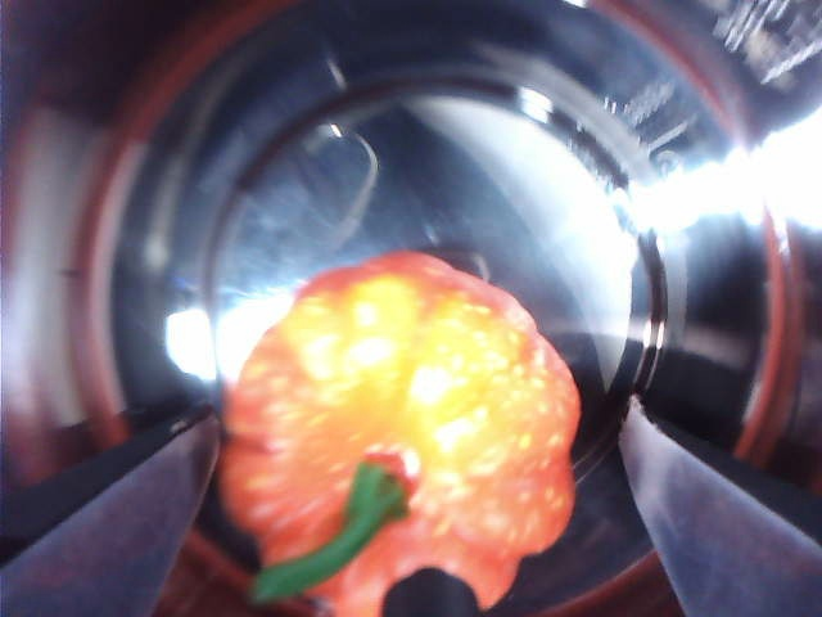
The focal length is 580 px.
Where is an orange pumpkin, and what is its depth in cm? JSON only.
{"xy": [400, 373], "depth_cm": 10.2}
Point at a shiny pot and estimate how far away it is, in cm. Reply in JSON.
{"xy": [514, 154], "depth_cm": 14.2}
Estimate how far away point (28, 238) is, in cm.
10.9
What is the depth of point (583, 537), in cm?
12.1
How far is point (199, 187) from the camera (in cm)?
13.4
